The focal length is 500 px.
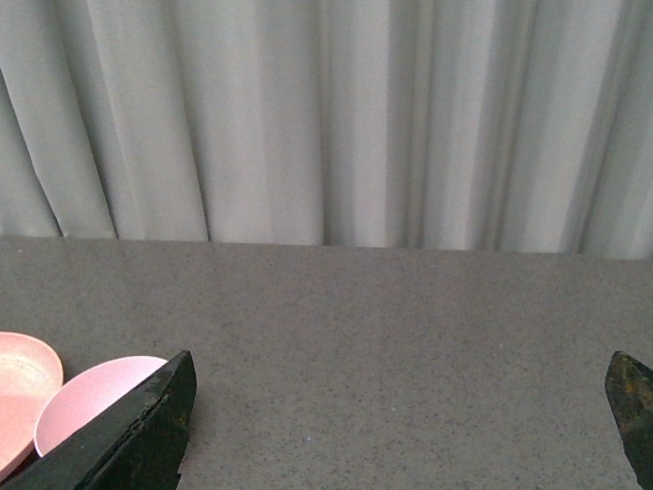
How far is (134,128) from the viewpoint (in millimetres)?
668

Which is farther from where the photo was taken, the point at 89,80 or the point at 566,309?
the point at 89,80

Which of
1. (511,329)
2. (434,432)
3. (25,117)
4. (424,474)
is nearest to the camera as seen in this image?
(424,474)

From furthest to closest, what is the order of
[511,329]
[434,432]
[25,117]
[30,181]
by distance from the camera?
[30,181] → [25,117] → [511,329] → [434,432]

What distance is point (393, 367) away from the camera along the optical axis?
513 mm

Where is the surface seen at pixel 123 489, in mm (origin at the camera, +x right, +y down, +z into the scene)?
(-31, 37, 75)

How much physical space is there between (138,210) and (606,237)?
706 millimetres

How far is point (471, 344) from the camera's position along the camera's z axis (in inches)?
21.34

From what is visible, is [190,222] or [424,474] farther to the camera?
[190,222]

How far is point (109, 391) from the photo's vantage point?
0.46 m

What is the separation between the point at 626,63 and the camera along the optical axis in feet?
2.00

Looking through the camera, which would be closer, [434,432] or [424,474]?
[424,474]

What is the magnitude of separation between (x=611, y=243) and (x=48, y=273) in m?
0.82

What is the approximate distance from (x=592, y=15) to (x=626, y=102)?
13.8 cm

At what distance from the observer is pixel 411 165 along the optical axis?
2.330ft

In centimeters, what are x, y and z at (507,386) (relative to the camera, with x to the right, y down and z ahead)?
(18.2, 14.2, 48.4)

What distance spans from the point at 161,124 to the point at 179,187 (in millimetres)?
94

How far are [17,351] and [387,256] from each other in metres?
0.47

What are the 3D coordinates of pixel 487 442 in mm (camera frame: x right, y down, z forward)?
(143, 175, 427)

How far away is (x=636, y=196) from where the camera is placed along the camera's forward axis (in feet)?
2.22

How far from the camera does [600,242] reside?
29.05 inches

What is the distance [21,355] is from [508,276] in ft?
1.94

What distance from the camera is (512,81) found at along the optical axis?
25.14 inches
